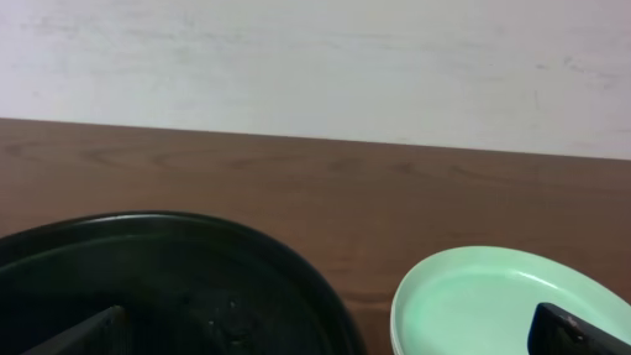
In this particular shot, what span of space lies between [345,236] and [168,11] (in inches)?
15.37

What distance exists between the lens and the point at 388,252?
1.261ft

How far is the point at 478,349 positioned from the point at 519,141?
41.6 cm

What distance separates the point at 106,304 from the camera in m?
0.309

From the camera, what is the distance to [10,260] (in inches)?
13.24

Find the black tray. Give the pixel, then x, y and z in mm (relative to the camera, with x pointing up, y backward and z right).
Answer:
(179, 306), at (-100, -311, -106)

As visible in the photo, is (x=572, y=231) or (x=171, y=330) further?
(x=572, y=231)

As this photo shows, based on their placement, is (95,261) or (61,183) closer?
(95,261)

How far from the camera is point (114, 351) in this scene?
8.8cm

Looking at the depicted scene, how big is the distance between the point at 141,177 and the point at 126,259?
0.161 meters

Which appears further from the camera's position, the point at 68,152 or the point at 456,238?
the point at 68,152

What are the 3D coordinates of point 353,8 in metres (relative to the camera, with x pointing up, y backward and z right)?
(0.222, -0.532, 0.051)

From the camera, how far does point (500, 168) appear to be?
56.0 centimetres

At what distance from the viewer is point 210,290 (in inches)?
12.85

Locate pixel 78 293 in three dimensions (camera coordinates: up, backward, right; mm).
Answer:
(-92, -316, -188)

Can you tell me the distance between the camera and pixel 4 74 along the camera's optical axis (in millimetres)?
610

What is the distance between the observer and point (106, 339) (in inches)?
3.36

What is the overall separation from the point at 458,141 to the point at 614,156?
242 millimetres
